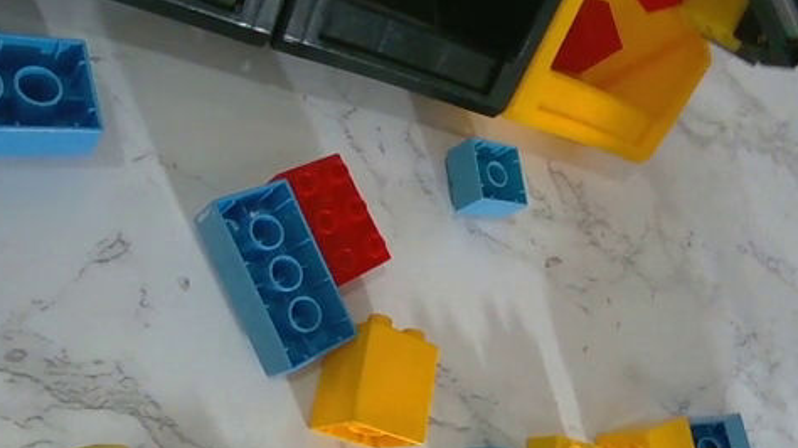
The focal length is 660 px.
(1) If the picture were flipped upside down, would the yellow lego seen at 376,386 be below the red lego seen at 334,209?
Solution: no
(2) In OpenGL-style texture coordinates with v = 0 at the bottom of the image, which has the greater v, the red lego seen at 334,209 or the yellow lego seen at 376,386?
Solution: the red lego
